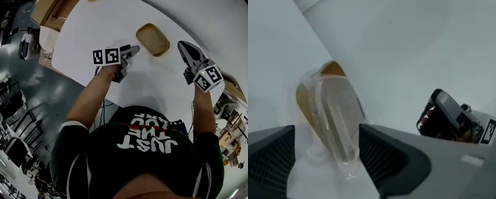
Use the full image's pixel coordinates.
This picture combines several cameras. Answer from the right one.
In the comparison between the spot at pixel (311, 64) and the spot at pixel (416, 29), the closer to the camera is the spot at pixel (311, 64).
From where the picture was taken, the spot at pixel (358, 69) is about 0.464 m away.
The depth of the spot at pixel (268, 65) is 0.120 m.
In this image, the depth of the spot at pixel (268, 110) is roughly 0.113 m.
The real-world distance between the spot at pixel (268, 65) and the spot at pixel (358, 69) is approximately 0.363 m.
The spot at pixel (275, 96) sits 0.126 m from the camera.
